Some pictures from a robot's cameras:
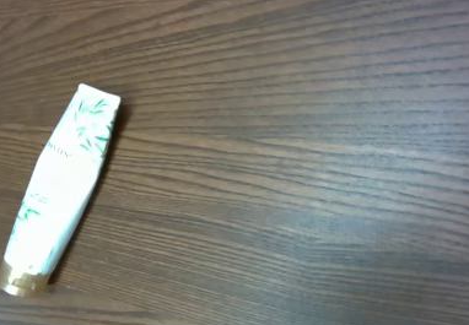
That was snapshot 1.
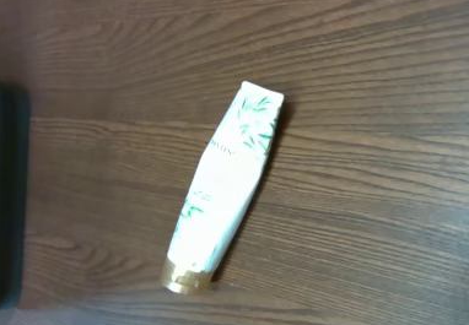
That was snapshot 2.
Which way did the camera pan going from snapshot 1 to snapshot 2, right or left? left
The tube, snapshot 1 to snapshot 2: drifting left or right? right
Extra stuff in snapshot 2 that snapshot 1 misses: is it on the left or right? left
